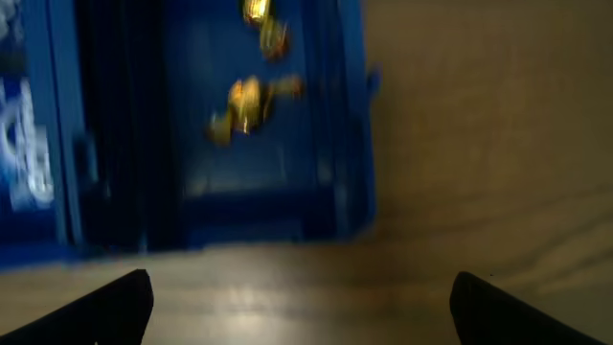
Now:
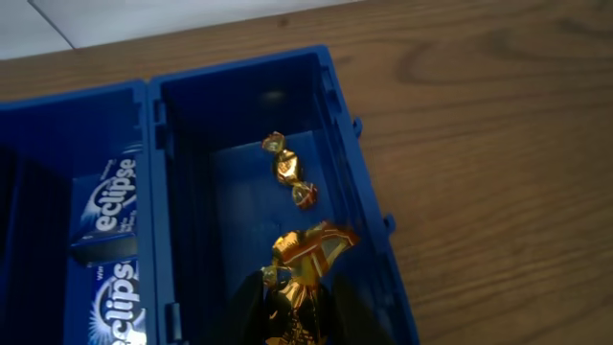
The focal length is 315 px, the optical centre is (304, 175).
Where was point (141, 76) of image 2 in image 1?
out of view
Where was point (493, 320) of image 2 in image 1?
[440, 212]
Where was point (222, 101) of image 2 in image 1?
out of view
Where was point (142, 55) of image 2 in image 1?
out of view
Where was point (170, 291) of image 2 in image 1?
[79, 116]
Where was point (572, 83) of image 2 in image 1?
out of view
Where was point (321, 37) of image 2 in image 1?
out of view
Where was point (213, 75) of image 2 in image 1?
out of view
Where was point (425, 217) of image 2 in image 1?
[405, 100]
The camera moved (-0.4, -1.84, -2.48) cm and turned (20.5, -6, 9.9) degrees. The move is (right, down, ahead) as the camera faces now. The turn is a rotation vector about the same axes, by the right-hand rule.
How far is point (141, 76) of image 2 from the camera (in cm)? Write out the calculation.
In image 1: out of view, so can't triangulate
Depth by eye ≈ 27.1 cm
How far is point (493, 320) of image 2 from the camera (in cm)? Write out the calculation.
In image 1: (440, 212)
Lens distortion: small
Corrected for the turn = (440, 212) rotated by (-20.5, 6, -9.9) degrees = (514, 310)
Shift in x = 514 − 493 = 21 px
Pixels from centre = 514 − 304 = 210 px
Depth = (focal length × move right − pixels from centre × move ahead) / shift = (315 × (-0.4) − 210 × (-2.48)) / 21 = (-126 − (-520.8)) / 21 = 394.8 / 21 = 18.8 cm
